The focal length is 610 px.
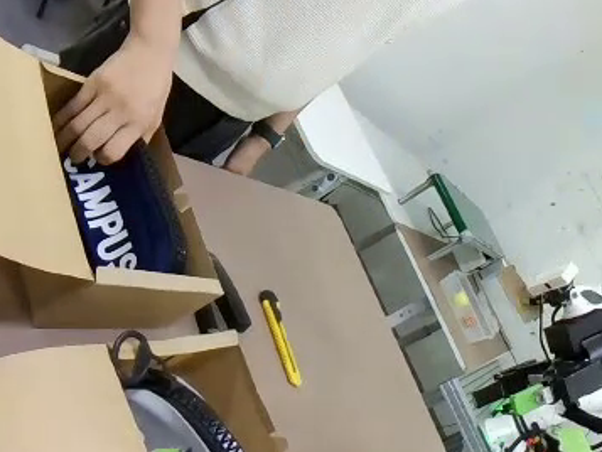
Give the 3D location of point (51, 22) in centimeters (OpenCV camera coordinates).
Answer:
(-99.5, -82.7, 222.6)

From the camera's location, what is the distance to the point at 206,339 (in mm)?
558

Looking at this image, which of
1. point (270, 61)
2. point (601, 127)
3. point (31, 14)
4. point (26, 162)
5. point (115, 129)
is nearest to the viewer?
point (26, 162)

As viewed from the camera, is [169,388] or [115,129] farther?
[115,129]

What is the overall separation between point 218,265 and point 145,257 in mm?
173

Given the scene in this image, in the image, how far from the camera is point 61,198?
485mm

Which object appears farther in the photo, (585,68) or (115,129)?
(585,68)

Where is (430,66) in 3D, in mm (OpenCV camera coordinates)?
(684, -867, 3172)

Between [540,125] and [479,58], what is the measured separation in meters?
0.608

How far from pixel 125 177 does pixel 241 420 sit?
0.275 m

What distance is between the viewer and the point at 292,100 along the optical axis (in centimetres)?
96.6

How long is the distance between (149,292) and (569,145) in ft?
10.884

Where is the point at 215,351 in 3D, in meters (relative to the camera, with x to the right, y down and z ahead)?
(-0.085, 0.122, 0.587)

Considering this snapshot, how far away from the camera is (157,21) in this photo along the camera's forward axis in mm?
613

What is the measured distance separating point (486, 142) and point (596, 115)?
69.7 centimetres

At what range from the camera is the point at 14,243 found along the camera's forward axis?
1.306 ft

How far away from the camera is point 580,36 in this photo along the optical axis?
125.73 inches

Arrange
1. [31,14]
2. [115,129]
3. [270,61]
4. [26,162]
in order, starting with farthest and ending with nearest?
[31,14] > [270,61] > [115,129] > [26,162]

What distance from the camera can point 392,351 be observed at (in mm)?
1211

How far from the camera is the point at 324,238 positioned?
3.952 feet

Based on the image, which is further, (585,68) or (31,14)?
(585,68)

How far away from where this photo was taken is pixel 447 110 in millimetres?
3541

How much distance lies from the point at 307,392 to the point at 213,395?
25.3cm
